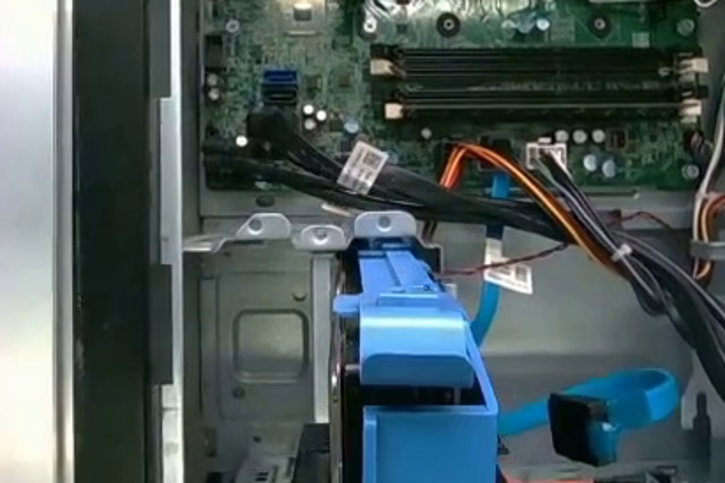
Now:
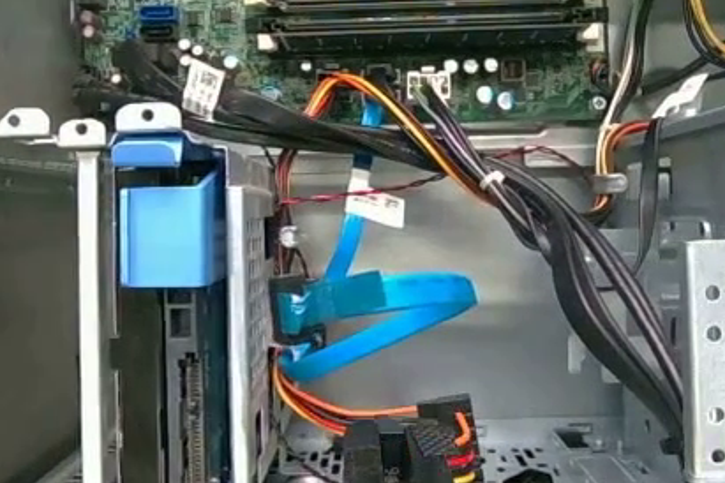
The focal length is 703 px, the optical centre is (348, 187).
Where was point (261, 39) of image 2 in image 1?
[389, 109]
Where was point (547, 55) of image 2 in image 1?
[645, 125]
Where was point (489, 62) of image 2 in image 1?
[597, 133]
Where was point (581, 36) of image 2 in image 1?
[683, 111]
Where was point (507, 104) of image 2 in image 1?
[610, 172]
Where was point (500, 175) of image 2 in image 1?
[627, 248]
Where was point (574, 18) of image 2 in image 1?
[675, 94]
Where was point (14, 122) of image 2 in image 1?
[256, 226]
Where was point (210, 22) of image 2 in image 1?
[328, 85]
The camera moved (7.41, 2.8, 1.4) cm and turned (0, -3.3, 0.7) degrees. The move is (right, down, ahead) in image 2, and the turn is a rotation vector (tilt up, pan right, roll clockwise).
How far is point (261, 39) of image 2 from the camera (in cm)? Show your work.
Same point in image 1: (389, 109)
Lens distortion: small
Without the rotation = (389, 109) rotated by (0, 3.3, -0.7) degrees = (429, 108)
Parallax in x = 429 - 261 = 168 px
Pixels from centre = 429 - 348 = 81 px
Depth = (focal length · move right - pixels from centre · move ahead) / parallax = (703 · 7.41 - 81 · 1.4) / 168 = (5209.23 - 113.4) / 168 = 5095.83 / 168 = 30.3 cm
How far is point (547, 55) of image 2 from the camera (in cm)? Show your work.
Same point in image 1: (645, 125)
Lens distortion: small
Without the rotation = (645, 125) rotated by (0, 3.3, -0.7) degrees = (693, 119)
Parallax in x = 693 - 547 = 146 px
Pixels from centre = 693 - 348 = 345 px
Depth = (focal length · move right - pixels from centre · move ahead) / parallax = (703 · 7.41 - 345 · 1.4) / 146 = (5209.23 - 483) / 146 = 4726.23 / 146 = 32.4 cm
